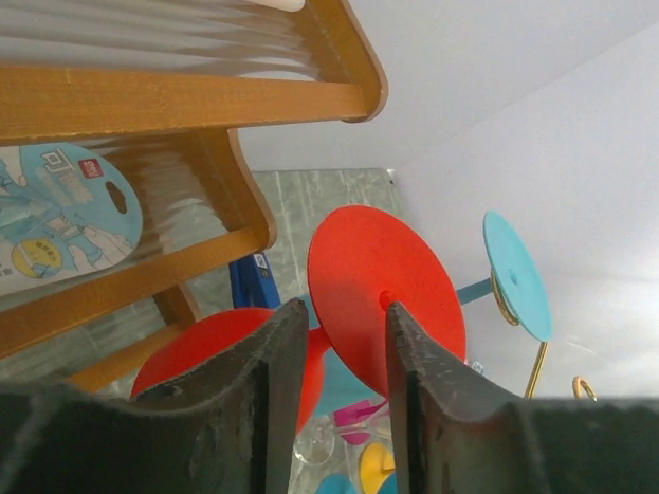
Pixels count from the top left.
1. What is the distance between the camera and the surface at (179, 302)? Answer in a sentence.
The surface at (179, 302) sits 44.2 centimeters from the camera.
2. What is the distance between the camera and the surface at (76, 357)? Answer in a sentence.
The surface at (76, 357) sits 38.4 centimeters from the camera.
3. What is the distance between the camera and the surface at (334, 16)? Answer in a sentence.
The surface at (334, 16) sits 27.8 centimeters from the camera.
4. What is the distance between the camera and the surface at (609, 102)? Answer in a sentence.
The surface at (609, 102) sits 72.2 centimeters from the camera.
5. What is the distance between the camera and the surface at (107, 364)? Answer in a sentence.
The surface at (107, 364) sits 38.2 centimeters from the camera.
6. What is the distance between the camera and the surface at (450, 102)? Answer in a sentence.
The surface at (450, 102) sits 67.6 centimeters from the camera.
